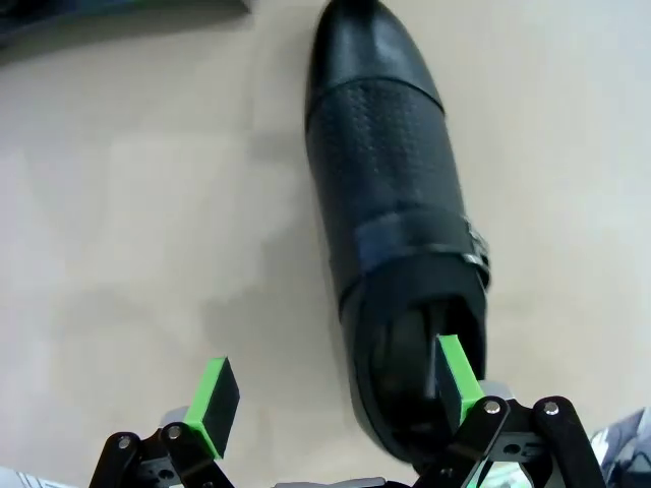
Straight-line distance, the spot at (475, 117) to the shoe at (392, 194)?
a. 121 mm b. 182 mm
a. 121 mm
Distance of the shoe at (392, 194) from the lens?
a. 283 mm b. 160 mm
b. 160 mm
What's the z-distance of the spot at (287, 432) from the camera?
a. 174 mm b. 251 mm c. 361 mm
b. 251 mm
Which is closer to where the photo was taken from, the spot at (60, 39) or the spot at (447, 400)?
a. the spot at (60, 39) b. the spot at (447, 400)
b. the spot at (447, 400)
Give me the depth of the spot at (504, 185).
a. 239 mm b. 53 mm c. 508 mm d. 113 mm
a. 239 mm
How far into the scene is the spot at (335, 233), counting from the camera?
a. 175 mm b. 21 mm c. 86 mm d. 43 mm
a. 175 mm
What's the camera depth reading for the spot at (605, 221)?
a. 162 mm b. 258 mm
b. 258 mm
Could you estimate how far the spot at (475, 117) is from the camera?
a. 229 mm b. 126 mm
a. 229 mm
